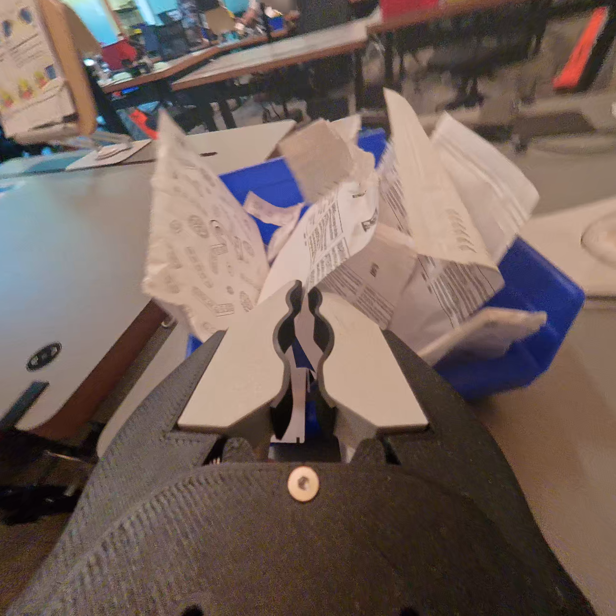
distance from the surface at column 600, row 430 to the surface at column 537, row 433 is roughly 39 mm
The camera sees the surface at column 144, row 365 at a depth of 286 mm.
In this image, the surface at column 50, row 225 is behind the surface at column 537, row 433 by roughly 333 mm.
